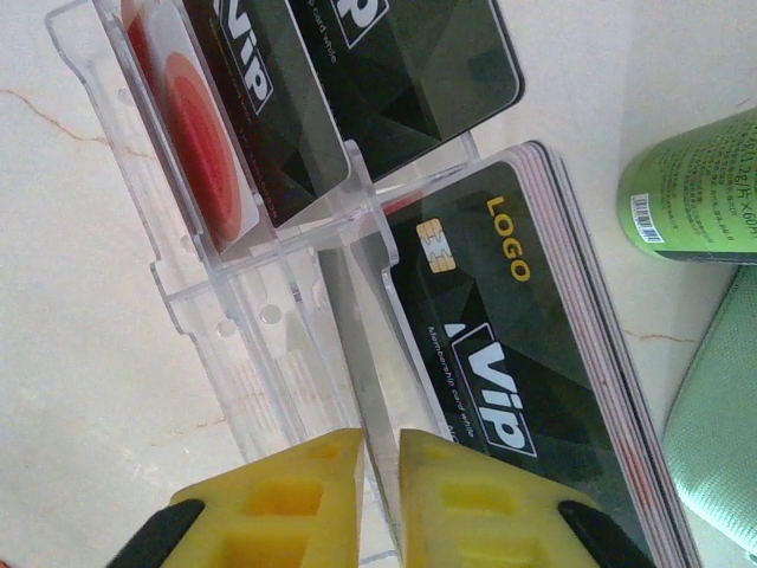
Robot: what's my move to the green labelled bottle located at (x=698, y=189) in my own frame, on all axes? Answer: It needs 3.8 inches right, 1.4 inches up and 2.8 inches forward.
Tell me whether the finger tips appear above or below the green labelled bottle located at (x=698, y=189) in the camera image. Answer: The finger tips appear below the green labelled bottle located at (x=698, y=189) in the camera image.
